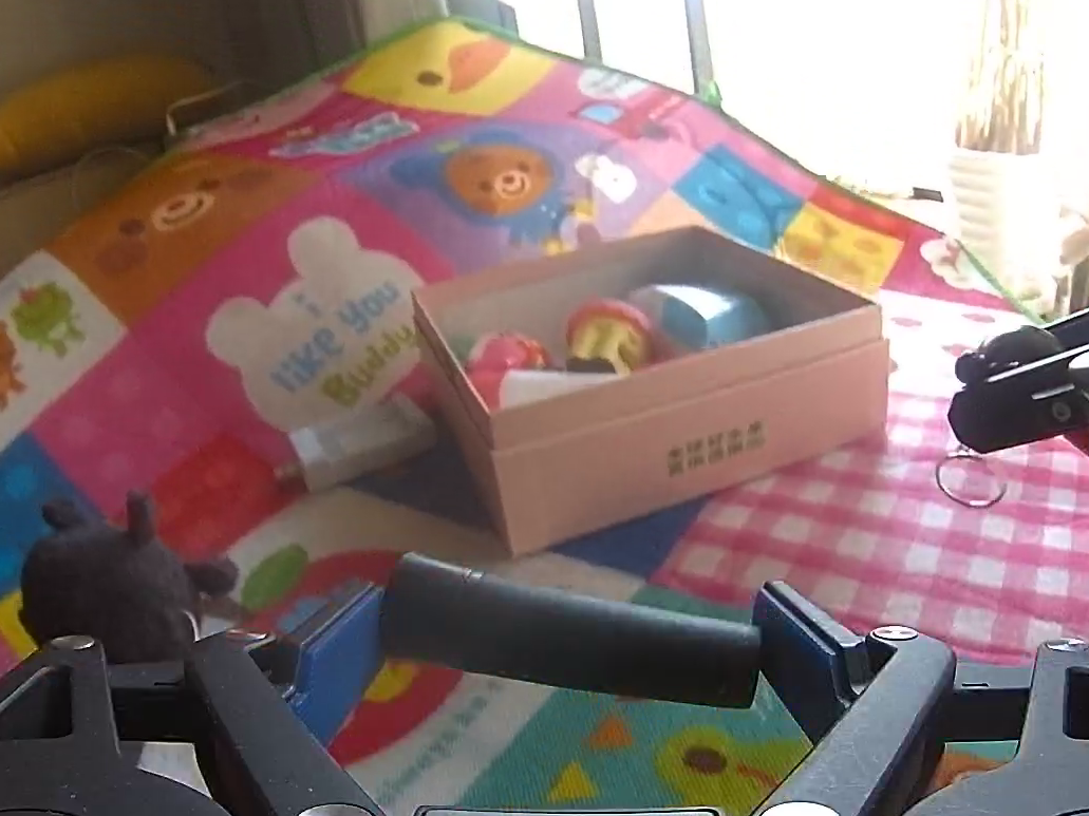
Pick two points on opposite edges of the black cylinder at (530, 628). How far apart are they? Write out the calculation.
Real size: about 7.0 cm
Opposite edges: (383, 602), (759, 670)
Size in the image = sqrt((759 - 383)^2 + (670 - 602)^2) = 382 px
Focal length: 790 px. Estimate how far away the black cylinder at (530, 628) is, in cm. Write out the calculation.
Depth = focal length * real size / size in the image = 790 * 7.0 / 382 = 14.5 cm
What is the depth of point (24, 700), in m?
0.07
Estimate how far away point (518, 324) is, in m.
0.49
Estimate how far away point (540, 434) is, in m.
0.31
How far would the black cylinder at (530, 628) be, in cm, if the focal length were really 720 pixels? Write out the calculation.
Depth = focal length * real size / size in the image = 720 * 7.0 / 382 = 13.2 cm
